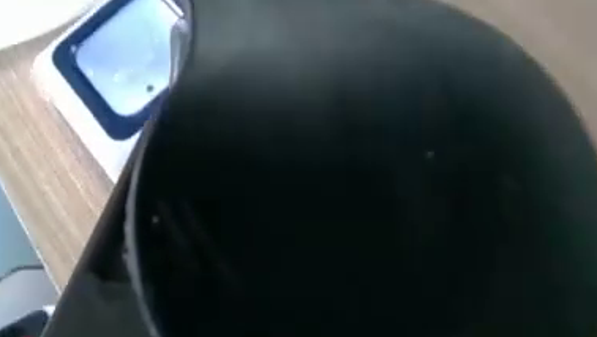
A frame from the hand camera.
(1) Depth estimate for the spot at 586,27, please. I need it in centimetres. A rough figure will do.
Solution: 41cm.
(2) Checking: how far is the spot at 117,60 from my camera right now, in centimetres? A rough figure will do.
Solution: 30cm.
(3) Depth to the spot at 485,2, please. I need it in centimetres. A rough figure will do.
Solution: 42cm.
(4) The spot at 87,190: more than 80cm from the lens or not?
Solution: No.
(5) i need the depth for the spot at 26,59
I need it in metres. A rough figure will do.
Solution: 0.36m.
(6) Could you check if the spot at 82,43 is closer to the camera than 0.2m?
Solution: No.
